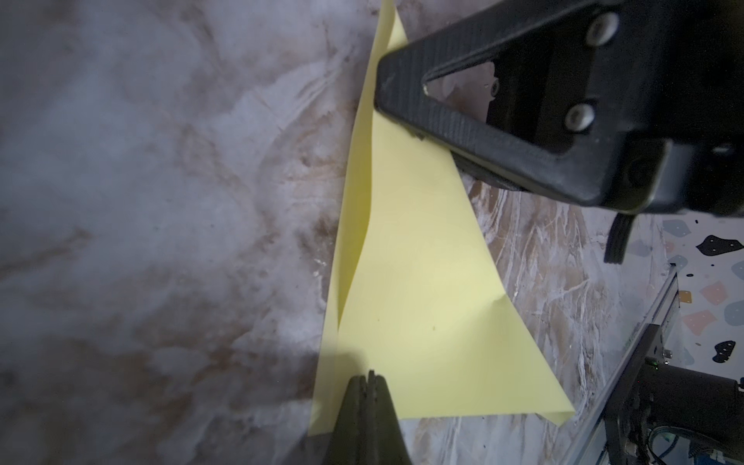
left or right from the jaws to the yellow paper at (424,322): right
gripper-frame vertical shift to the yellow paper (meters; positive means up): 0.009
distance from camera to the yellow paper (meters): 0.110
